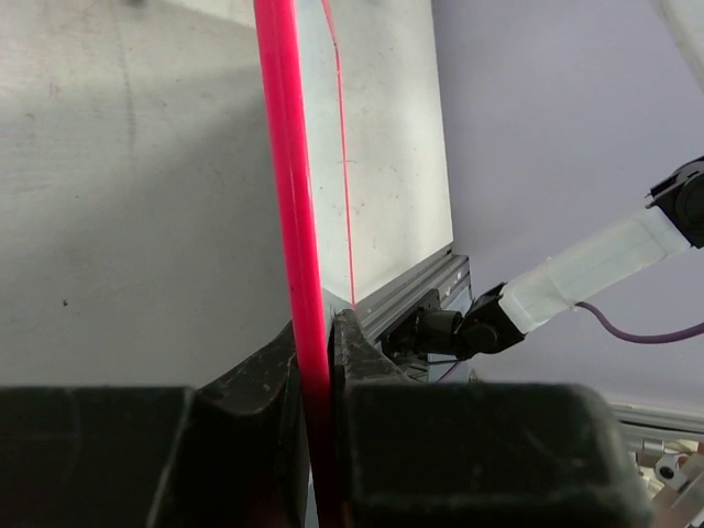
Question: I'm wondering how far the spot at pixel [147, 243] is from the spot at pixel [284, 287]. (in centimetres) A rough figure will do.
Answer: Around 14 centimetres.

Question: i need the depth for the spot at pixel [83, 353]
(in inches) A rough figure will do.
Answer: Around 9 inches.

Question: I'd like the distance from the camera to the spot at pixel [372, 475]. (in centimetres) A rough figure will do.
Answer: Around 3 centimetres.

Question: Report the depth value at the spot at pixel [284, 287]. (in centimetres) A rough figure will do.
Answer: Around 38 centimetres.

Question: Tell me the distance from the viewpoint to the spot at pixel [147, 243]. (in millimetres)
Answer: Around 264 millimetres.

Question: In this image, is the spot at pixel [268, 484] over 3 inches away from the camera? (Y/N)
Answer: N.

